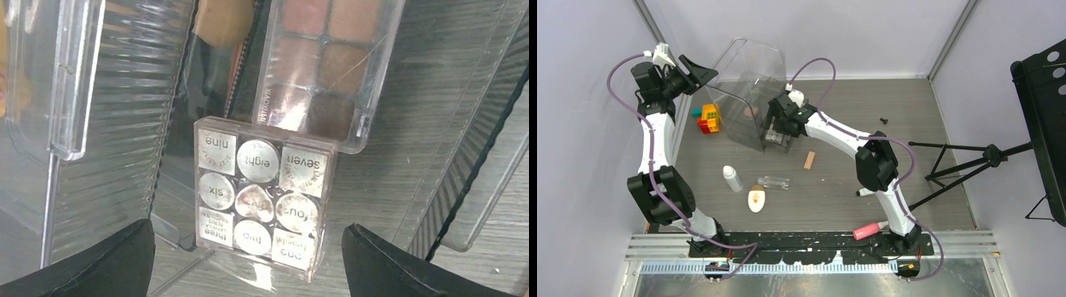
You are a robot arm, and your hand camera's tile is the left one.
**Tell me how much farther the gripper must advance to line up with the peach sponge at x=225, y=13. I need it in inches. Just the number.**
3.9

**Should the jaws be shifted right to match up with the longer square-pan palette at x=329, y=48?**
Yes.

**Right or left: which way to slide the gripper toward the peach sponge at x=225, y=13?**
left

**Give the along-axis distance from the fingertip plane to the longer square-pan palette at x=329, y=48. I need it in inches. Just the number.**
2.6

